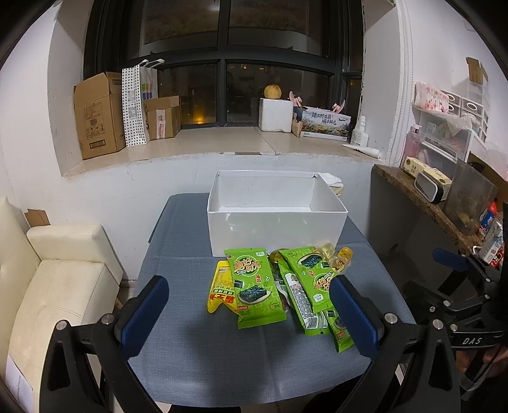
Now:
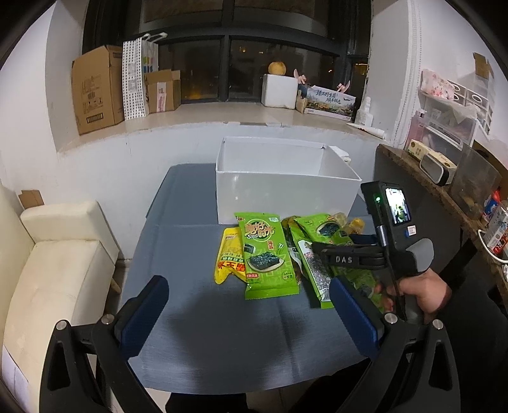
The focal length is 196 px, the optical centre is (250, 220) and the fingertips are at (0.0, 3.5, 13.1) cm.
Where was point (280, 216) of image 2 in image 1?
[267, 249]
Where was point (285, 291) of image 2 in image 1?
[273, 319]
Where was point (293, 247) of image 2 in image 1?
[280, 280]
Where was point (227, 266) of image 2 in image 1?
[218, 298]
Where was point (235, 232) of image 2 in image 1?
[227, 265]
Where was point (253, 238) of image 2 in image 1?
[241, 274]
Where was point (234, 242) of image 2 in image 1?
[225, 275]
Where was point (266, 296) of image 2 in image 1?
[256, 324]
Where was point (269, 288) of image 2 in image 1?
[258, 317]
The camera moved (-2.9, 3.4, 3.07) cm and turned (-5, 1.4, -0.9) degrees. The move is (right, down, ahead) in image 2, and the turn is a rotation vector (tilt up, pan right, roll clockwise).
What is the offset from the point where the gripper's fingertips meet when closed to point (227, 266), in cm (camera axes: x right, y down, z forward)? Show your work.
Same point in image 1: (218, 298)
Lens distortion: too large to triangulate
Estimated depth ≈ 29.1 cm
Right of the camera ≈ -3.5 cm
Down from the camera ≈ 7.1 cm
From the fingertips = (right, down, depth) - fingertips = (-3.5, 7.1, 29.1) - (0.0, 3.5, 13.1) = (-3.5, 3.6, 16.0) cm
Would closing now pinch that exact spot? no
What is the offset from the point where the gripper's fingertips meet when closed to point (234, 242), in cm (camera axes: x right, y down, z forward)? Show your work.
Same point in image 1: (225, 275)
Lens distortion: too large to triangulate
Estimated depth ≈ 33.4 cm
Right of the camera ≈ -2.7 cm
Down from the camera ≈ 3.9 cm
From the fingertips = (right, down, depth) - fingertips = (-2.7, 3.9, 33.4) - (0.0, 3.5, 13.1) = (-2.7, 0.4, 20.3) cm
Would closing now pinch that exact spot? no
